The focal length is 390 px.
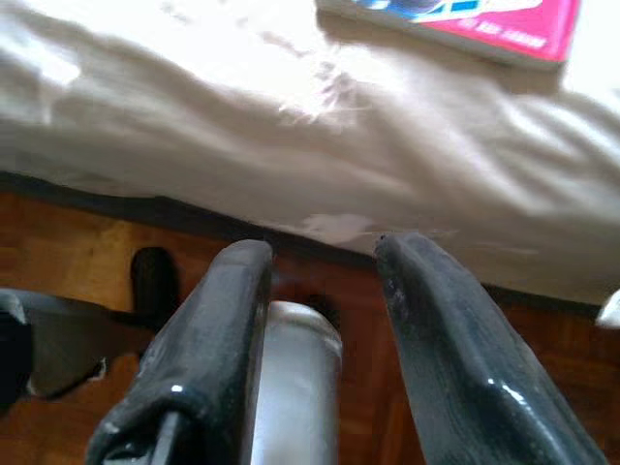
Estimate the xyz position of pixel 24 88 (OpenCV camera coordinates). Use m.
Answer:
(-0.187, -0.094, 0.255)

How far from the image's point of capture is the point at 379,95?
0.250 meters

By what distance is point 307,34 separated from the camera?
24.7 cm

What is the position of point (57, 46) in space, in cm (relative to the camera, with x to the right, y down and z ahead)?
(-15.8, -11.7, 24.4)

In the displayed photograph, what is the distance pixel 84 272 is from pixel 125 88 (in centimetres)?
57.7

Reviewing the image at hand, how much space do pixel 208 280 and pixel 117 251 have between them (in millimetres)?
733

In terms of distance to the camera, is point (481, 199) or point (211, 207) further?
point (211, 207)

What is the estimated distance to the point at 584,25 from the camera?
25.9 cm

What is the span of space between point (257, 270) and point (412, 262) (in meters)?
0.033

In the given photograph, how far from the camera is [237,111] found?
258 millimetres

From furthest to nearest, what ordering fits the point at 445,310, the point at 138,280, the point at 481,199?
the point at 138,280 > the point at 481,199 > the point at 445,310

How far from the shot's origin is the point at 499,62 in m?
0.254

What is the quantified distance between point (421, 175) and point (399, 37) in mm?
94

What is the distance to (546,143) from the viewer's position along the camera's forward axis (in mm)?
260

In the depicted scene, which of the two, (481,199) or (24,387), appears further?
(24,387)

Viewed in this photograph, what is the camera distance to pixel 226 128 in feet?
0.874

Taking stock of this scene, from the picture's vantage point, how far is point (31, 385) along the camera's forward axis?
14.61 inches

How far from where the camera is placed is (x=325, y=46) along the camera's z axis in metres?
0.247

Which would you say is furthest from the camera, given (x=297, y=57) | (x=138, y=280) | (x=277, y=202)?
(x=138, y=280)

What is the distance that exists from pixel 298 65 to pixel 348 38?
37mm

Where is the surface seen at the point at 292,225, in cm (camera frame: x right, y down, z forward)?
(-1.3, -0.3, 37.0)

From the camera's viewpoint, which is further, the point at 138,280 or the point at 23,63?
the point at 138,280

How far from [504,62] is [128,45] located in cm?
24.6
